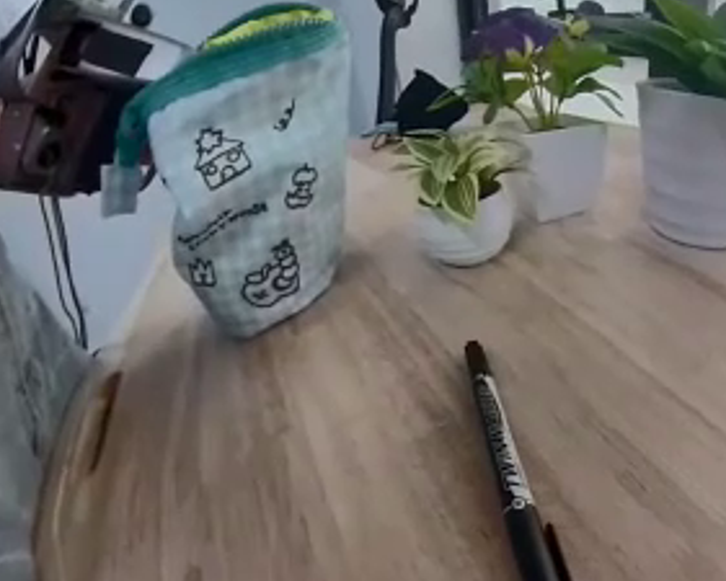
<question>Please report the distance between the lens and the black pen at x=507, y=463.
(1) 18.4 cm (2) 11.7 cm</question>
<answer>2</answer>
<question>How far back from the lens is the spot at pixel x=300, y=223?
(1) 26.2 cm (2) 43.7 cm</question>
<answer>1</answer>
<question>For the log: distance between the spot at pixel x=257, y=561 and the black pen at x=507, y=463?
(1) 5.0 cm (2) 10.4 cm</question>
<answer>2</answer>
